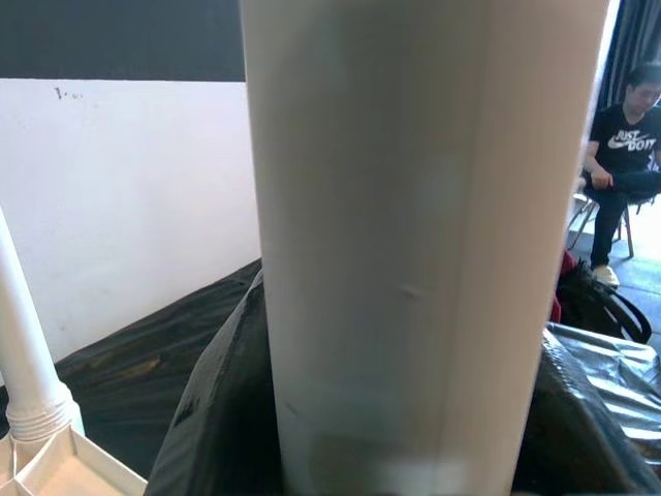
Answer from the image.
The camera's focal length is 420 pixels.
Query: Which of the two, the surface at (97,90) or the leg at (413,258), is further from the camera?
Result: the surface at (97,90)
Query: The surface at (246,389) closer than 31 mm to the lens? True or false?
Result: false
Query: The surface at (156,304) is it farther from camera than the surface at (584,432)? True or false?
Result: true
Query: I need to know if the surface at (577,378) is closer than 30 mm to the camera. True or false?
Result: false
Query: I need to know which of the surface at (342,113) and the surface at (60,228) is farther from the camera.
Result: the surface at (60,228)
